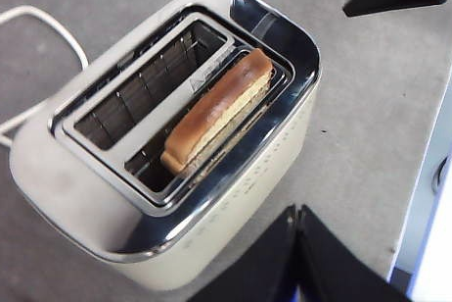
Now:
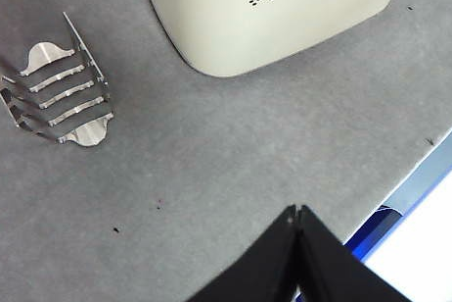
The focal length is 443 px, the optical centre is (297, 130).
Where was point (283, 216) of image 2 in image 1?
on the gripper
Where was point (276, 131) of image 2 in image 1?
out of view
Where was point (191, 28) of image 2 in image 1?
[138, 276]
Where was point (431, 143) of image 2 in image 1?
[393, 251]
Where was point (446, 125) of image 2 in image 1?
[398, 227]
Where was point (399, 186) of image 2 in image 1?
out of view
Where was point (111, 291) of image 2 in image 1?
out of view
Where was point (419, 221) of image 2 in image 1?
out of view
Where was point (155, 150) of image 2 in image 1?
out of view
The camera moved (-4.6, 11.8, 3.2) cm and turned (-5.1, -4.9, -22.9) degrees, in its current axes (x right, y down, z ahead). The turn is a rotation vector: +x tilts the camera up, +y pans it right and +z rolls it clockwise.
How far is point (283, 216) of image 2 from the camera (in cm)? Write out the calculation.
In image 1: it moves with the camera, so can't triangulate
Estimated depth ≈ 12.2 cm
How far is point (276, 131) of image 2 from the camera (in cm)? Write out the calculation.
In image 1: out of view, so can't triangulate
Estimated depth ≈ 44.6 cm
